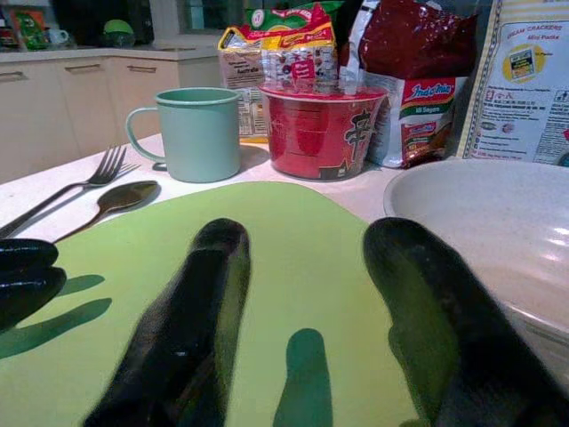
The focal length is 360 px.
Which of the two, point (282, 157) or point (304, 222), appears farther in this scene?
point (282, 157)

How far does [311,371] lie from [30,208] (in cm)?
28.0

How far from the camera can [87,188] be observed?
34.5cm

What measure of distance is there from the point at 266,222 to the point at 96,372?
0.151 meters

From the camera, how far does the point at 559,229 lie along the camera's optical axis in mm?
224

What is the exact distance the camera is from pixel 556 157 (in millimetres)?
274

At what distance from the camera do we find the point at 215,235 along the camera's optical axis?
9.0 centimetres

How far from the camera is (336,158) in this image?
356 millimetres

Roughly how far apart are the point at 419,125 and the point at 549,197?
0.177 metres

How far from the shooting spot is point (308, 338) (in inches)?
6.98

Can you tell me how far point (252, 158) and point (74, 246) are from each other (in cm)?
23.8

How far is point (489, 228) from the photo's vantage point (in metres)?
0.233

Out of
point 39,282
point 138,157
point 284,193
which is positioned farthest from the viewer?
point 138,157

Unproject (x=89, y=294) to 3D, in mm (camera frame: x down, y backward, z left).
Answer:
(48, -200, 111)

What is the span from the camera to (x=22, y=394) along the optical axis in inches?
5.71

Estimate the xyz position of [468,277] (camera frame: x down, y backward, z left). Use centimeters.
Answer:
(1.4, -7.1, -3.6)

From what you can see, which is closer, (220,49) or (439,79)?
(439,79)

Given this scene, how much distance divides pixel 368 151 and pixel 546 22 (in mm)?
194

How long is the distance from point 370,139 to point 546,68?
157mm

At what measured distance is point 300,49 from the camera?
0.426 m

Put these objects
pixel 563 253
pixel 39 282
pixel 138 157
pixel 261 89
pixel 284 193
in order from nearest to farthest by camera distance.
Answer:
1. pixel 39 282
2. pixel 563 253
3. pixel 284 193
4. pixel 261 89
5. pixel 138 157

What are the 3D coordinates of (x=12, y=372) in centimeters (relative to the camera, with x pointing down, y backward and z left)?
(7.1, -15.3, 11.8)

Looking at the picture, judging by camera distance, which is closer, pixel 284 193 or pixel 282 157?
pixel 284 193
